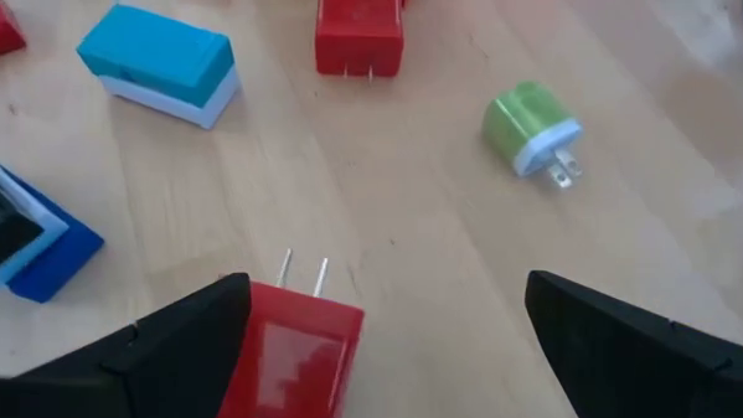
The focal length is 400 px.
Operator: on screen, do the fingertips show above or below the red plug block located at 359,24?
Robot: Below.
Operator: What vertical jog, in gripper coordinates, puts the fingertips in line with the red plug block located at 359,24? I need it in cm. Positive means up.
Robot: 7.9
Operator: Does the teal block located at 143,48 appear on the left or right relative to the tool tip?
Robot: left
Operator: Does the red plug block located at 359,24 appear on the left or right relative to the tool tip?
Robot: left
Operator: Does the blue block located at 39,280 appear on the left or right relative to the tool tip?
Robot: left
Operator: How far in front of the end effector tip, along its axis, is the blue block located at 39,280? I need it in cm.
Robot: 4.4
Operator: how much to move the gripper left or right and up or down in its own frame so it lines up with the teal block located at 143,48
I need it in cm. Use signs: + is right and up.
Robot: (-10.9, 6.7)
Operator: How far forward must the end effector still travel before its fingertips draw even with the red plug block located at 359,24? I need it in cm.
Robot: 13.1
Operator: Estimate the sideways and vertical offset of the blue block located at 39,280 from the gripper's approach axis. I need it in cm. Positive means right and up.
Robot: (-13.7, -2.1)
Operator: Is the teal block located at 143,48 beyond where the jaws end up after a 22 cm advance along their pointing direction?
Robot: No.
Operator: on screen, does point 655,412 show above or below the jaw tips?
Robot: Below.
